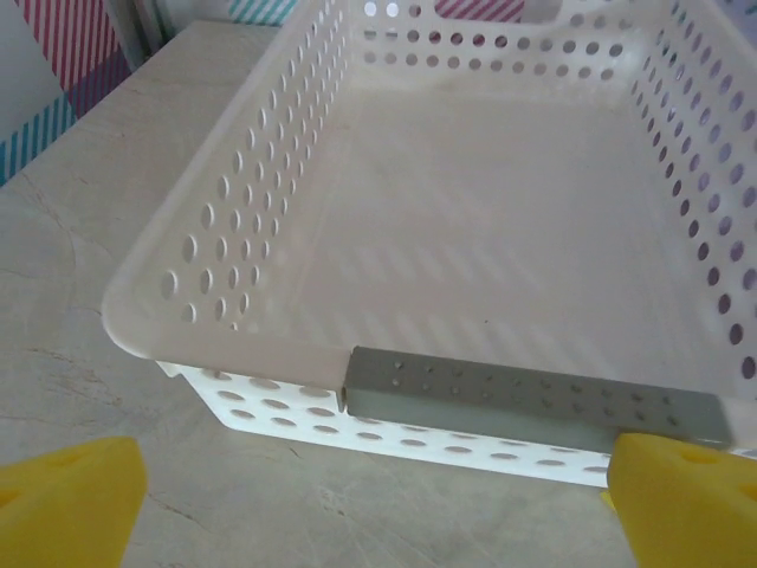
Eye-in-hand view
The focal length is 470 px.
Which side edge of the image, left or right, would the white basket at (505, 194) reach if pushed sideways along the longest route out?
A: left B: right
A: left
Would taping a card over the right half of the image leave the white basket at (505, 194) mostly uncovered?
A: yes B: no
B: no
